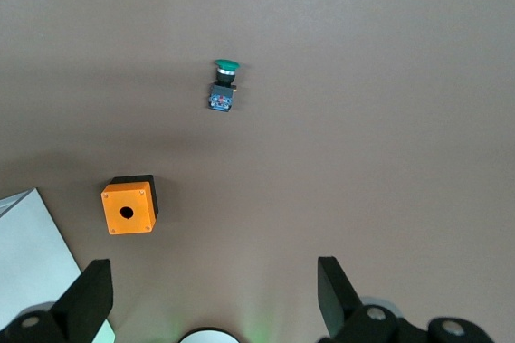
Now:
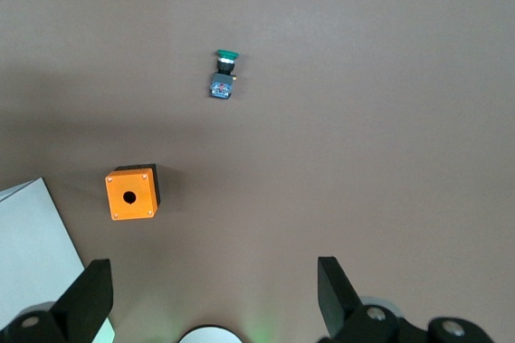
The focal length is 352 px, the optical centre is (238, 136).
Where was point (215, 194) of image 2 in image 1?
[214, 204]
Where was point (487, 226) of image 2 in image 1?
[487, 236]
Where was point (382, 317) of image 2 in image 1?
on the gripper
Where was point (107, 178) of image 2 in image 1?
[103, 193]
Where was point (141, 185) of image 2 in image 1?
[138, 200]
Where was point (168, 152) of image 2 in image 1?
[166, 163]
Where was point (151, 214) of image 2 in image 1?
[149, 229]
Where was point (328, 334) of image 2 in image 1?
on the gripper
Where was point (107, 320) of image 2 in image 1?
[107, 322]
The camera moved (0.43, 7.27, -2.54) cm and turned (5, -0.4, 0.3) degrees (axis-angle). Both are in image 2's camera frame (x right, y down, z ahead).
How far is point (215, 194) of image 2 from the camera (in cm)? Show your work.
Same point in image 1: (214, 204)
Lens distortion: small
Without the rotation = (214, 204) rotated by (-5, 0.4, -0.3) degrees = (216, 237)
Shift in y = 237 - 194 = 43 px
Pixels from centre = 237 - 136 = 101 px
Depth = (focal length × move down - pixels from centre × move ahead) / shift = (352 × 7.27 - 101 × (-2.54)) / 43 = (2559.04 - (-256.54)) / 43 = 2815.58 / 43 = 65.5 cm
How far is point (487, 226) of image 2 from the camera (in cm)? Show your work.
Same point in image 1: (487, 236)
Lens distortion: small
Without the rotation = (487, 236) rotated by (-5, 0.4, -0.3) degrees = (499, 269)
Shift in y = 269 - 226 = 43 px
Pixels from centre = 269 - 136 = 133 px
Depth = (focal length × move down - pixels from centre × move ahead) / shift = (352 × 7.27 - 133 × (-2.54)) / 43 = (2559.04 - (-337.82)) / 43 = 2896.86 / 43 = 67.4 cm
